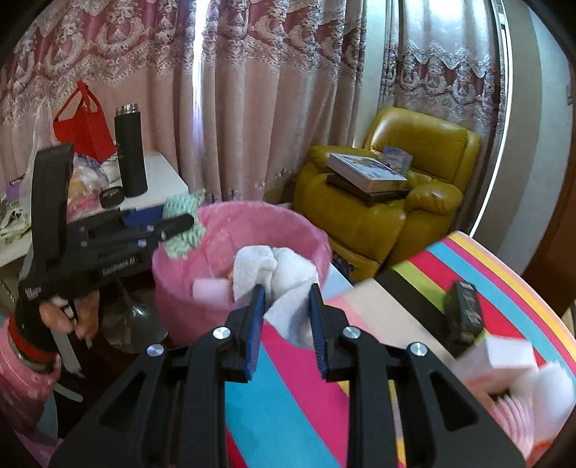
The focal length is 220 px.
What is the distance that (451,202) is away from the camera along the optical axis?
0.80 metres

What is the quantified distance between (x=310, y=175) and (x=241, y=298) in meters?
1.21

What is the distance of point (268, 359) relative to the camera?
0.629 feet

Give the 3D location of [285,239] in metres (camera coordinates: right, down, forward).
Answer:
(-0.003, 0.004, 0.378)

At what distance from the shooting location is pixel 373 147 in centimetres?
148.0

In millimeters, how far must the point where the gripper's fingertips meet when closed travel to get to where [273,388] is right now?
107

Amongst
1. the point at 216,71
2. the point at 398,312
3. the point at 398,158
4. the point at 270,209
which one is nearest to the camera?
the point at 398,312

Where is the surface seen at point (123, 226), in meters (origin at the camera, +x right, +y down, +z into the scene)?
(-0.169, -0.011, 0.182)

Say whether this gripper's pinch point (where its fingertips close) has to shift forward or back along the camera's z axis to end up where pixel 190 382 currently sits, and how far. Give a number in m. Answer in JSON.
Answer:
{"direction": "back", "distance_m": 0.079}

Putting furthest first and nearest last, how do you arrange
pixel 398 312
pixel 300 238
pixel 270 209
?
pixel 270 209
pixel 300 238
pixel 398 312

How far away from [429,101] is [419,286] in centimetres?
175.0

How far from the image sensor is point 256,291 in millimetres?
112

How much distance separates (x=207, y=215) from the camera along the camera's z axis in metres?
0.36

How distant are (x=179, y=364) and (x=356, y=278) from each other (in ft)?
3.42

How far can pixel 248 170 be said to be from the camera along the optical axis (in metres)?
1.16

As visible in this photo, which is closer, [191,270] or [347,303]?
[347,303]

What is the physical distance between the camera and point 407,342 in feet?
0.67

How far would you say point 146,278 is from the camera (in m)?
1.12

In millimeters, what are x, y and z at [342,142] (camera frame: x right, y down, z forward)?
(401, -690, 1474)

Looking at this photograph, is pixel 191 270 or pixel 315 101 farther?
pixel 315 101

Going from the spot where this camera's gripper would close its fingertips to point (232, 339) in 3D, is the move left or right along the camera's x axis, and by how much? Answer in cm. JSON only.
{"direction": "left", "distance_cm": 2.1}

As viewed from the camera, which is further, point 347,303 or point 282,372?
point 347,303

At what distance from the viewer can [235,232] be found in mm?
408

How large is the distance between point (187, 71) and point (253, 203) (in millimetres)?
722

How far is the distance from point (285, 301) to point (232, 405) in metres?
0.13

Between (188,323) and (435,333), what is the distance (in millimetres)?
291

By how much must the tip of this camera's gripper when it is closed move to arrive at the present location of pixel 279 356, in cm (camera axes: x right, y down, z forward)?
(-0.9, 8.0, 6.6)
